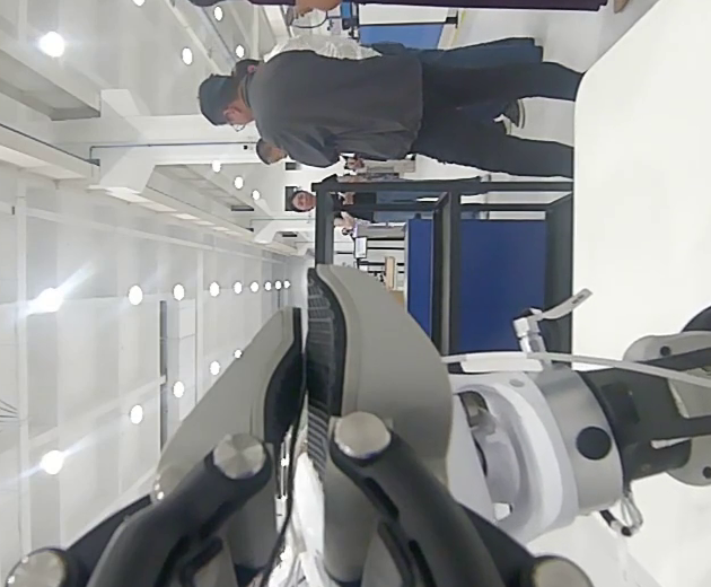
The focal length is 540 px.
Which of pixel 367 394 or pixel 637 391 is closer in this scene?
pixel 367 394

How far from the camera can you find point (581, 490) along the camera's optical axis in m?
0.26

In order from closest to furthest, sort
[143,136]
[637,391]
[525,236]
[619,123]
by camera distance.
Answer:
[637,391] < [619,123] < [525,236] < [143,136]

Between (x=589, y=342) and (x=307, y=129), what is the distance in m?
1.39

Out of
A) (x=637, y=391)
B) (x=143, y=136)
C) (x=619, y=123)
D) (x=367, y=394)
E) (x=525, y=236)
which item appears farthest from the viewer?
(x=143, y=136)

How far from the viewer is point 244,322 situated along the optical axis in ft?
20.38

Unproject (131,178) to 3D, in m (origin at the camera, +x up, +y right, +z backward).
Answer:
(0.924, -1.751, -4.237)

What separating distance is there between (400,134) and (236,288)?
4.49 metres

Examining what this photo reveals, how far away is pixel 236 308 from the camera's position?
20.204 feet

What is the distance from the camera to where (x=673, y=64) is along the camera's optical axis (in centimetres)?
56.0

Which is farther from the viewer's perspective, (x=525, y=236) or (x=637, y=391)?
(x=525, y=236)

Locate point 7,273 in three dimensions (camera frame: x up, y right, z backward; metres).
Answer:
(0.136, -2.341, -3.444)

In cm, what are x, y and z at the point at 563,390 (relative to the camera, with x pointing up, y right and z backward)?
(-4.6, 10.0, -26.8)

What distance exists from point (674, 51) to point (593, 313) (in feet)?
1.08

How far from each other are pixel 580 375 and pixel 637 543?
45.4 centimetres

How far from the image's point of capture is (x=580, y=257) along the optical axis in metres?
0.81

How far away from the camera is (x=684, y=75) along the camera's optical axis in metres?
0.54

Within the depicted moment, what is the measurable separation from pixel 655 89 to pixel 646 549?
477mm

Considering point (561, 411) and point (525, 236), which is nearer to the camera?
point (561, 411)

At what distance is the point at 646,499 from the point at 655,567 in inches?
2.63

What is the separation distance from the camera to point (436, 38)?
5098 millimetres

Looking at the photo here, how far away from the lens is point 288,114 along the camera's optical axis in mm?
1885

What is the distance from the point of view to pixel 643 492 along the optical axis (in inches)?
23.90
